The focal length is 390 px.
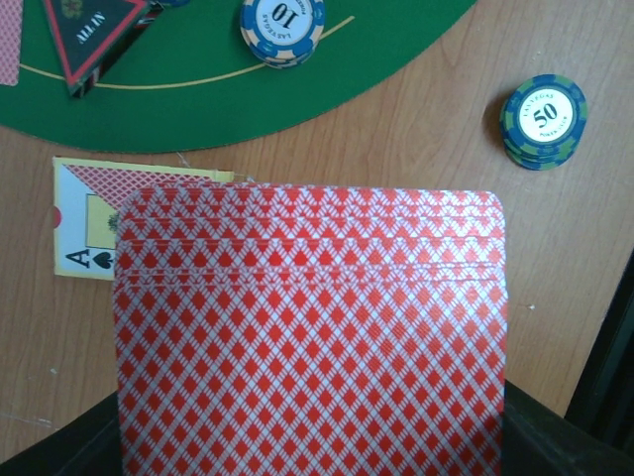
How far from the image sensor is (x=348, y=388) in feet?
0.206

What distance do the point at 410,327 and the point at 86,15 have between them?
0.764ft

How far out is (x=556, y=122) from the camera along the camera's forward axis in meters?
0.193

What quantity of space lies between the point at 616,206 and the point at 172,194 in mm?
240

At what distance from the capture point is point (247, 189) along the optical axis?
0.061 metres

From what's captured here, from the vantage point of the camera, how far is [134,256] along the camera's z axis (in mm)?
60

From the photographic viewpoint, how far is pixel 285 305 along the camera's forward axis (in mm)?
62

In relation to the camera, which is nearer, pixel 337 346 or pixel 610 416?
pixel 337 346

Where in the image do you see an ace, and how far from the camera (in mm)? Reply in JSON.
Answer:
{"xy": [84, 226], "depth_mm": 208}

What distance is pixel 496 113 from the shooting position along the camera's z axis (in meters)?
0.207

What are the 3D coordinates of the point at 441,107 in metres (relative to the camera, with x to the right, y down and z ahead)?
(0.069, -0.071, 0.208)

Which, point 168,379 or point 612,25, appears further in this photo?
point 612,25

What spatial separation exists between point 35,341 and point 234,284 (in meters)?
0.250

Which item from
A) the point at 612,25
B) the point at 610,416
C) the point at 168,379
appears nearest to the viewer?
the point at 168,379

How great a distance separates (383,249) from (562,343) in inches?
8.46

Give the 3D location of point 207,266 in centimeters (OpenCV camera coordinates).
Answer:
(-1.7, 0.4, 6.1)

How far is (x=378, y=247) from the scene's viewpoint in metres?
0.062

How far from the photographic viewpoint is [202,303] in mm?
61
